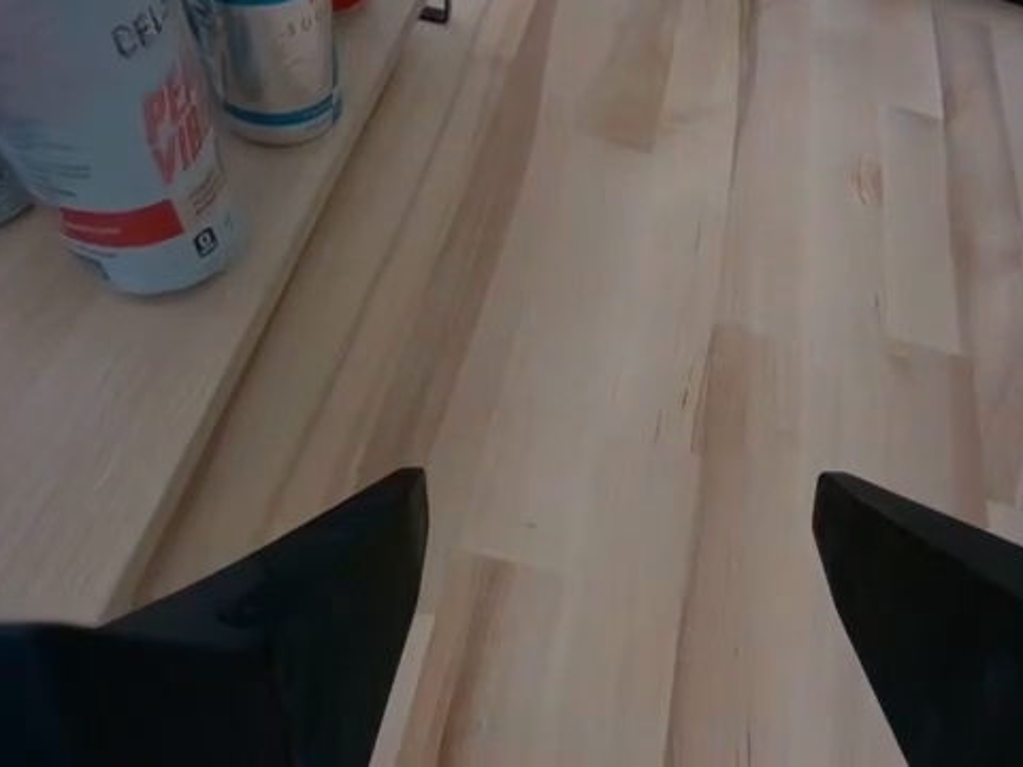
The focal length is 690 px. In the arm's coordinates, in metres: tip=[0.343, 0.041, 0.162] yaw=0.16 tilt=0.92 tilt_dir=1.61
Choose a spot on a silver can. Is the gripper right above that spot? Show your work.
Silver can: pixel (265, 39)
Going straight down, the gripper lands at: (537, 689)
Error right in the image ≈ -0.115 m
Error up in the image ≈ 0.197 m
Image right, in the arm's axes = (cos(yaw), sin(yaw)) = (cos(0.16), sin(0.16)) = (0.987, 0.159)
Image up, in the arm's axes = (-sin(yaw), cos(yaw)) = (-0.159, 0.987)
Move = error right × image right + error up × image up = -0.115 × (0.987, 0.159) + 0.197 × (-0.159, 0.987) = (-0.145, 0.176) m
Target = tip + move = (0.343, 0.041) + (-0.145, 0.176) = (0.198, 0.217) m
Distance to move = √((-0.145)² + 0.176²) = 0.228 m
Lined up (within 0.02 m)? 0.228 ≥ 0.02, so no
